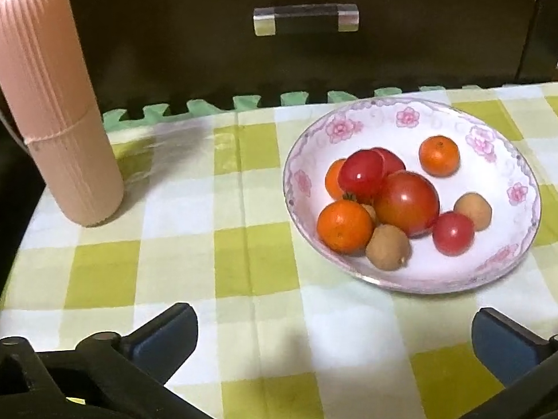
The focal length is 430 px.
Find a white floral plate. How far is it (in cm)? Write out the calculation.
Pixel: (492, 170)
Edge pixels: (291, 149), (532, 241)
Size in the image = √((532 - 291)² + (241 - 149)²) = 258 px
True size ≈ 18.2 cm
Distance from the camera = focal length · true size / size in the image = 430 · 18.2 / 258 = 30.3 cm
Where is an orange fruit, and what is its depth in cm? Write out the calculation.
Pixel: (343, 224)
Edge pixels: (328, 205), (363, 248)
Size in the image = √((363 - 328)² + (248 - 205)²) = 55 px
True size ≈ 3.4 cm
Distance from the camera = focal length · true size / size in the image = 430 · 3.4 / 55 = 26.6 cm
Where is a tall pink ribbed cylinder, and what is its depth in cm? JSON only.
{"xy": [28, 28], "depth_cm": 17.2}
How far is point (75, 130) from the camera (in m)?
0.23
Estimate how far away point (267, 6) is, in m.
0.34
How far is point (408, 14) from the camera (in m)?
0.36
